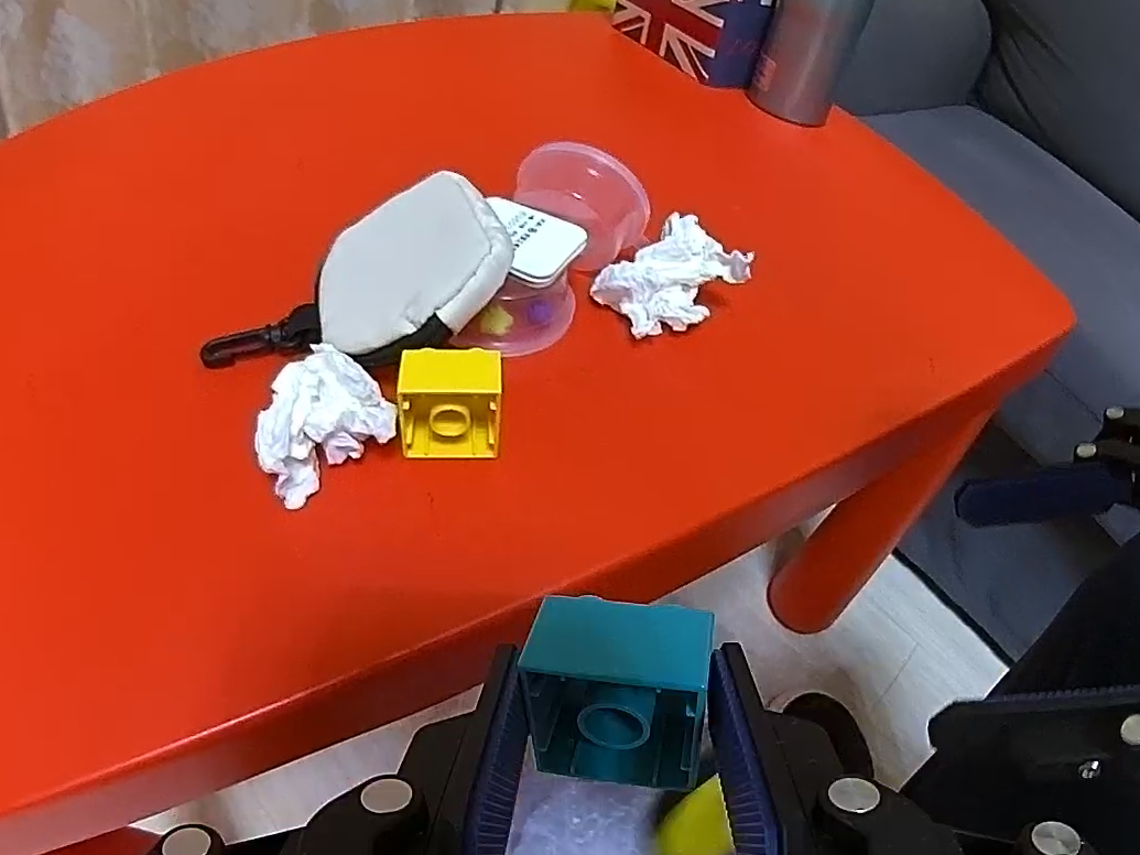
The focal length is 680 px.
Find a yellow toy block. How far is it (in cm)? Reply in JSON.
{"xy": [453, 413], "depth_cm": 20.9}
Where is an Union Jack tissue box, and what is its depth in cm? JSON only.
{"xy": [694, 13], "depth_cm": 43.2}
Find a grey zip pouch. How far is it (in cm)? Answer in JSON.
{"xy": [408, 263], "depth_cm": 21.9}
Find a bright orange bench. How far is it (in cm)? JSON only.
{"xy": [116, 527], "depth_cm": 17.9}
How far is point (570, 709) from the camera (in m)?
0.120
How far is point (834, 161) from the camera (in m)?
0.426
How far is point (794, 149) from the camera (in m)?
0.421
